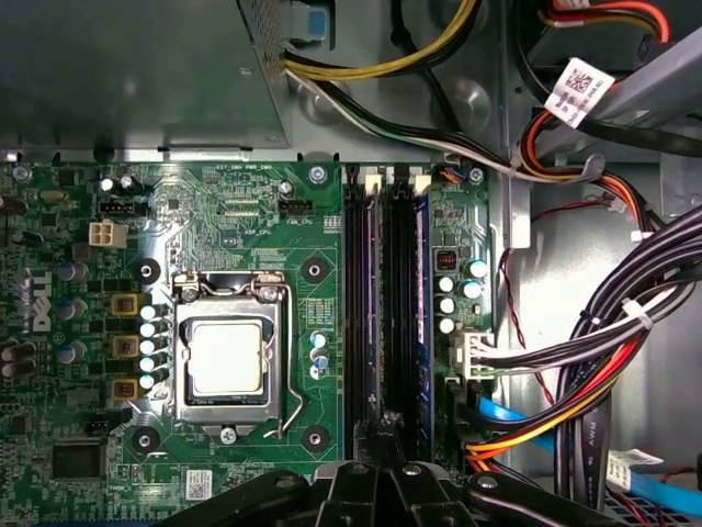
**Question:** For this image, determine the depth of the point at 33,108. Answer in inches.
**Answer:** 6.2 inches

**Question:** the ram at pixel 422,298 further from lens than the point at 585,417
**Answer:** yep

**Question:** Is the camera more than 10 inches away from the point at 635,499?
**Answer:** nope

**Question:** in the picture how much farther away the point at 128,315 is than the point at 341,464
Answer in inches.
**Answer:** 3.2 inches

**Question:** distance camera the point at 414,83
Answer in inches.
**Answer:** 8.3 inches

